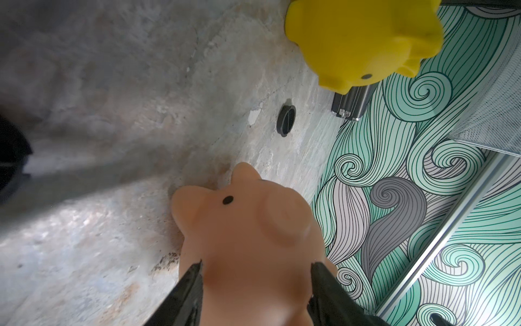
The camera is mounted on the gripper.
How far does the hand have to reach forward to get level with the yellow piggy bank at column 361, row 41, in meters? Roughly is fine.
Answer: approx. 0.09 m
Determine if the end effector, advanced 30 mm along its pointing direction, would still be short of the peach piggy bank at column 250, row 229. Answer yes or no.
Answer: no
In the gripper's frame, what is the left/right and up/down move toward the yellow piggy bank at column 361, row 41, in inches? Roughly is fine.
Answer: 3 in to the right, then 4 in up
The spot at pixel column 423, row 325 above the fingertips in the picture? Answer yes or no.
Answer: no
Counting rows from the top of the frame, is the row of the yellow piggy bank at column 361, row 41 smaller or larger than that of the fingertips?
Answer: smaller
